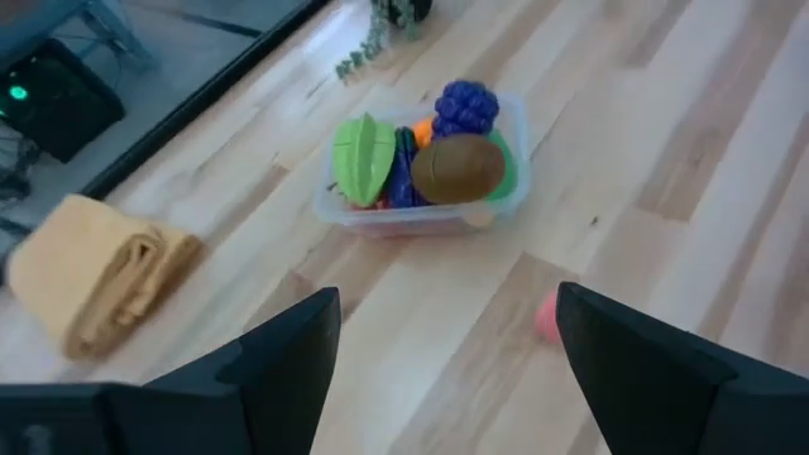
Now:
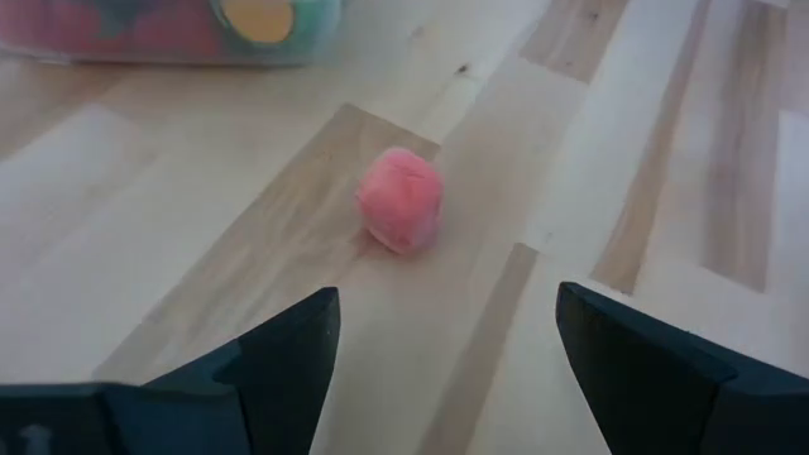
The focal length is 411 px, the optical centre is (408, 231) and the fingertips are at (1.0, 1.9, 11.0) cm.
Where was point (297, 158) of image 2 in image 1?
[499, 289]
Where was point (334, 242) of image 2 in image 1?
[522, 339]
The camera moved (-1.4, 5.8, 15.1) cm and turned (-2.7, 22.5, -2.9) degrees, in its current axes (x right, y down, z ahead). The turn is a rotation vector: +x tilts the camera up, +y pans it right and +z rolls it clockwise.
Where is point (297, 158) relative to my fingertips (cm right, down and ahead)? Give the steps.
In image 1: (499, 289)
Lens distortion: small
Corrected for the turn = (499, 289) rotated by (2.7, -22.5, 2.9) degrees = (333, 269)
Disparity in y = 269 - 158 = 111 px
Pixels from centre = 269 - 231 = 38 px
Depth = (focal length * move down - pixels from centre * move ahead) / disparity = (411 * 5.8 - 38 * 15.1) / 111 = (2383.8 - 573.8) / 111 = 1810 / 111 = 16.3 cm
Right of the camera = (x - centre x) * depth / focal length = (297 - 408) * 16.3 / 411 = -4.4 cm
Down from the camera = (y - centre y) * depth / focal length = (158 - 231) * 16.3 / 411 = -2.9 cm
Offset = (right, down, depth) - fingertips = (-4.4, -2.9, 16.3) - (1.0, 1.9, 11.0) = (-5.4, -4.8, 5.3) cm
Is that point where the fingertips would close? no
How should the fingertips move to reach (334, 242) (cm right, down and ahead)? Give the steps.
In image 1: (522, 339)
Lens distortion: small
Corrected for the turn = (522, 339) rotated by (2.7, -22.5, 2.9) degrees = (352, 317)
Disparity in y = 317 - 242 = 75 px
Pixels from centre = 317 - 231 = 86 px
Depth = (focal length * move down - pixels from centre * move ahead) / disparity = (411 * 5.8 - 86 * 15.1) / 75 = (2383.8 - 1298.6) / 75 = 1085.2 / 75 = 14.5 cm
Right of the camera = (x - centre x) * depth / focal length = (334 - 408) * 14.5 / 411 = -2.6 cm
Down from the camera = (y - centre y) * depth / focal length = (242 - 231) * 14.5 / 411 = 0.4 cm
Offset = (right, down, depth) - fingertips = (-2.6, 0.4, 14.5) - (1.0, 1.9, 11.0) = (-3.6, -1.5, 3.5) cm
Is that point where the fingertips would close? no
